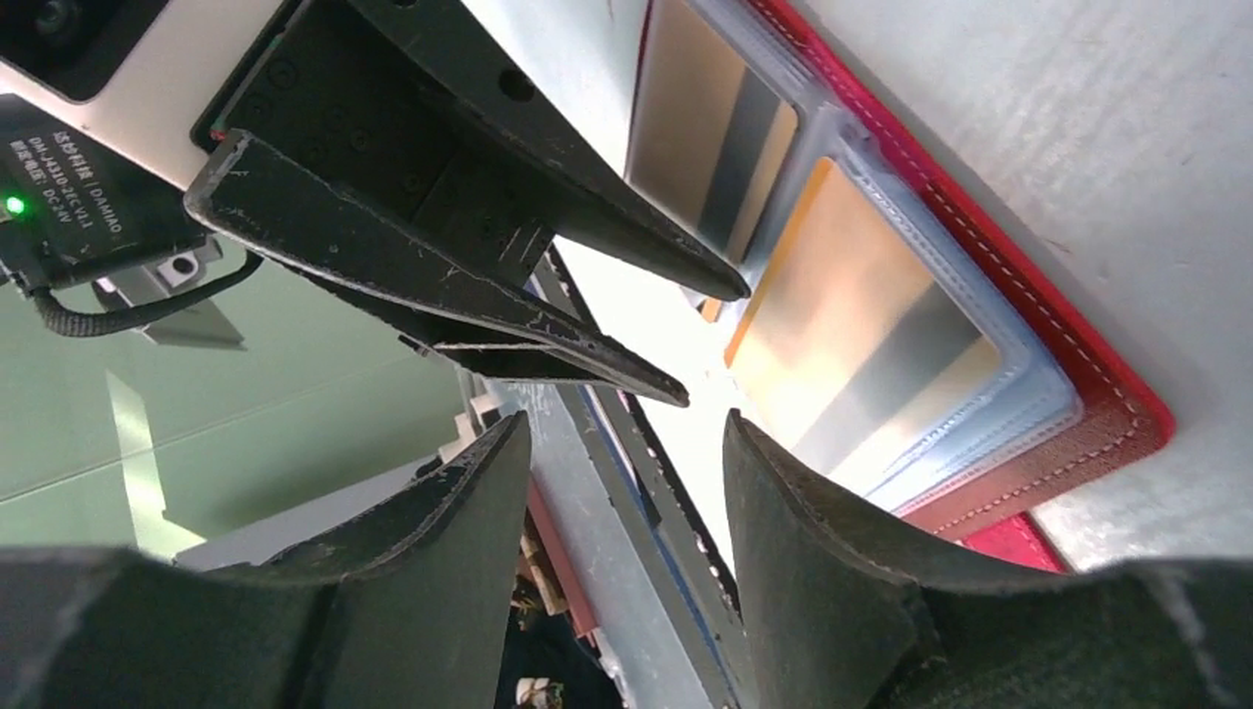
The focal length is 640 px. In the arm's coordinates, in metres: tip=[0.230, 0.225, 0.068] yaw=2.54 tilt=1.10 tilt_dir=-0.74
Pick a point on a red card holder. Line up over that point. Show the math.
Red card holder: pixel (1125, 429)
Going straight down, the gripper lands at: (797, 358)
Error right in the image ≈ 0.065 m
Error up in the image ≈ 0.038 m (measured in the arm's xy plane; from this camera angle, the point appears below the landing spot)
Image right, in the arm's axes = (cos(yaw), sin(yaw)) = (cos(2.54), sin(2.54)) = (-0.824, 0.566)
Image up, in the arm's axes = (-sin(yaw), cos(yaw)) = (-0.566, -0.824)
Move = error right × image right + error up × image up = 0.065 × (-0.824, 0.566) + 0.038 × (-0.566, -0.824) = (-0.075, 0.005) m
Target = tip + move = (0.230, 0.225) + (-0.075, 0.005) = (0.155, 0.230) m
Length of the move = √((-0.075)² + 0.005²) = 0.075 m
Already lined up (within 0.02 m)? 0.075 ≥ 0.02, so no
